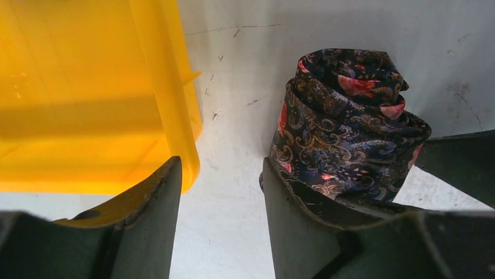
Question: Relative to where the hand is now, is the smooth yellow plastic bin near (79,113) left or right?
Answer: Left!

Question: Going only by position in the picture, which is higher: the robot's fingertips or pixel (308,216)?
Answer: The robot's fingertips

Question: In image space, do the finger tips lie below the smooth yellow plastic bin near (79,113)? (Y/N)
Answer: Y

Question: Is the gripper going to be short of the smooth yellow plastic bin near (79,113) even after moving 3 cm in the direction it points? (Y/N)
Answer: Y

